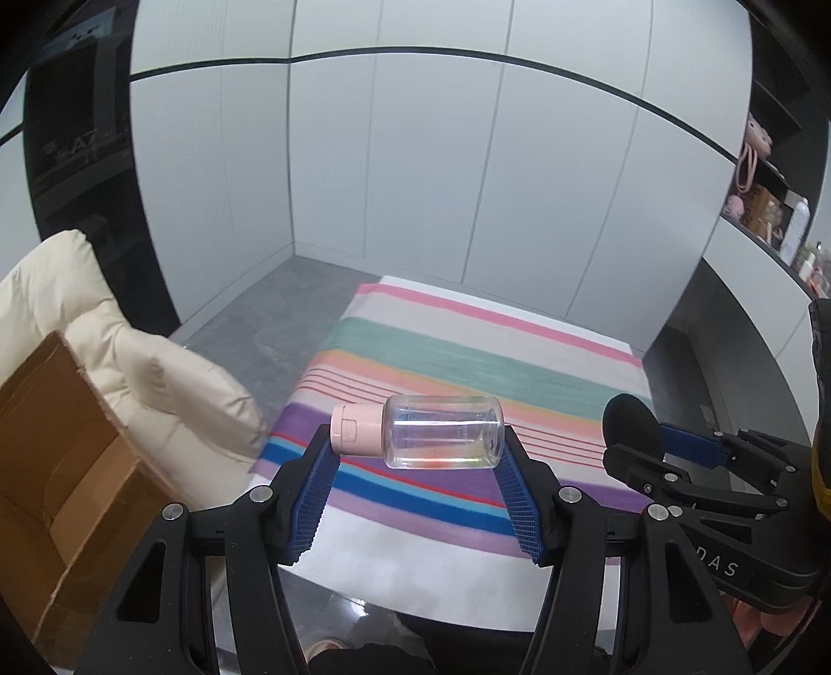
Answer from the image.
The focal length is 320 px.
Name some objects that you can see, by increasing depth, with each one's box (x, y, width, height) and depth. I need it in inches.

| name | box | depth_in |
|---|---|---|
| striped tablecloth | [251, 277, 400, 353] | 11.5 |
| white cabinet | [131, 64, 160, 257] | 31.3 |
| white cabinet | [464, 65, 171, 252] | 32.6 |
| white cabinet | [366, 54, 136, 228] | 36.3 |
| white cabinet | [289, 55, 88, 203] | 38.2 |

